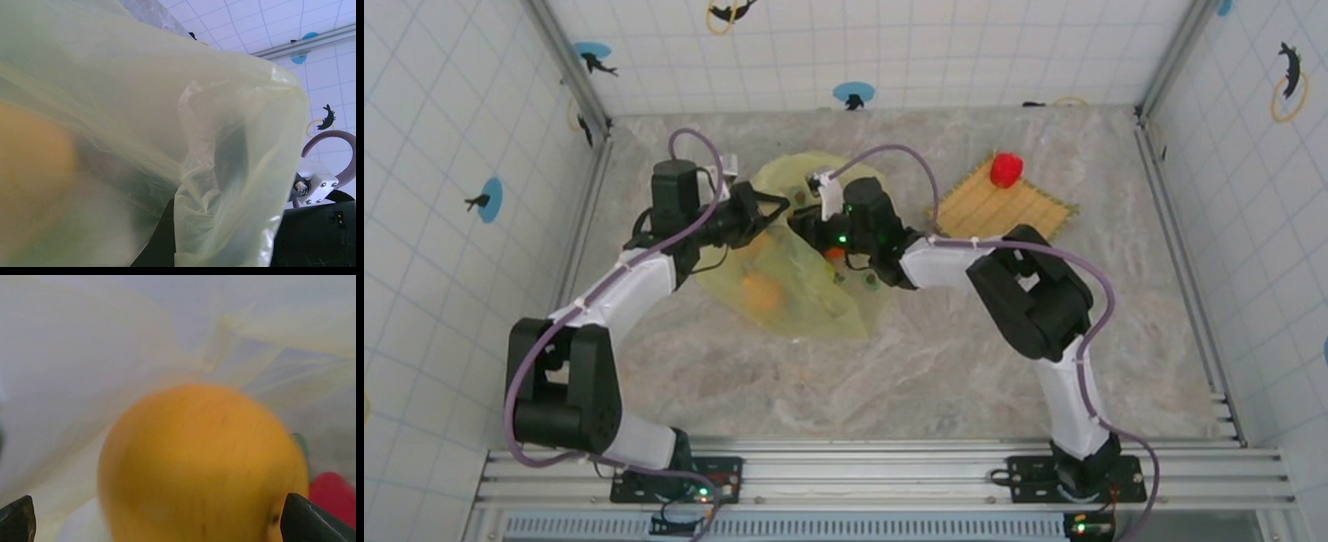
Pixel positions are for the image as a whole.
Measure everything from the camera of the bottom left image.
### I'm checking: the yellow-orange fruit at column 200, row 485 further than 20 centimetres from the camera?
No.

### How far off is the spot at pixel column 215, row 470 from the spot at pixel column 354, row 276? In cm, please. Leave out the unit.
25.8

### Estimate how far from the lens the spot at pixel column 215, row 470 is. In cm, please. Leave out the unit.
10.9

